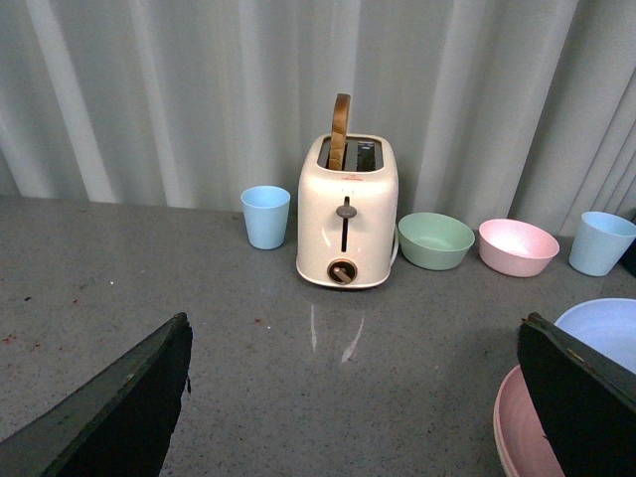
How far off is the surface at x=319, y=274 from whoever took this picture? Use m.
0.534
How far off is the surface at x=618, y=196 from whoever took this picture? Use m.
0.650
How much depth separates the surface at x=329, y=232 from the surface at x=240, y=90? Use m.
0.132
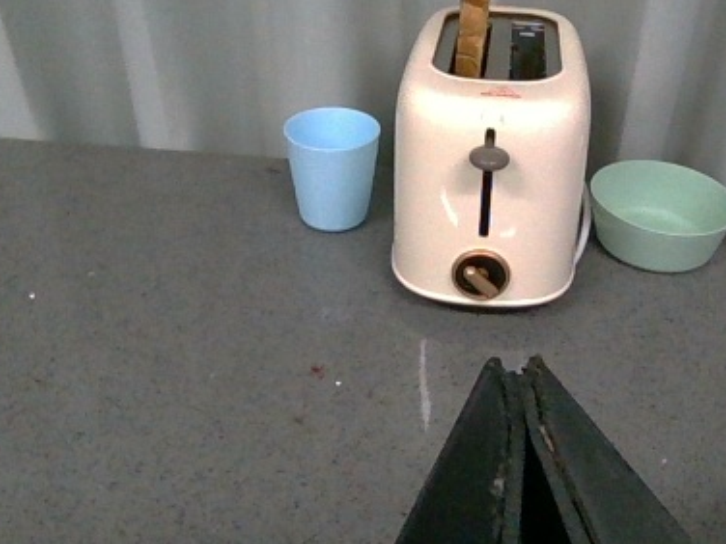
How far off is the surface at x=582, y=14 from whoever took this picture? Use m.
0.649
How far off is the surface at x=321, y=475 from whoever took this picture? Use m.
0.438
